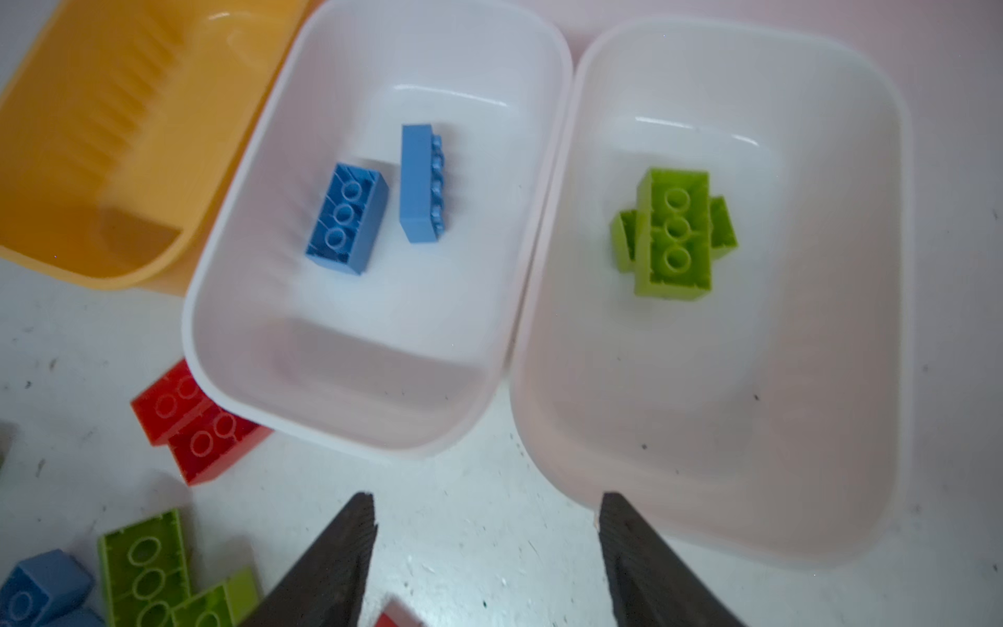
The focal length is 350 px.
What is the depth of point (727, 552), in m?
0.140
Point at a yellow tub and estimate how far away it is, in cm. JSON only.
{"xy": [130, 101], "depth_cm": 26.9}
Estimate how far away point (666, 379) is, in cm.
21.4
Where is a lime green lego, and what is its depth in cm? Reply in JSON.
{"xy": [144, 567], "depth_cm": 19.6}
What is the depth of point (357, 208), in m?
0.231
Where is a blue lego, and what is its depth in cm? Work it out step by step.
Pixel: (350, 218)
Edges: (321, 209), (378, 228)
Size in pixels = √((378 - 321)² + (228 - 209)²) = 60 px
Real size ≈ 3.8 cm
Depth = focal length · real size / size in pixels = 350 · 3.8 / 60 = 22.2 cm
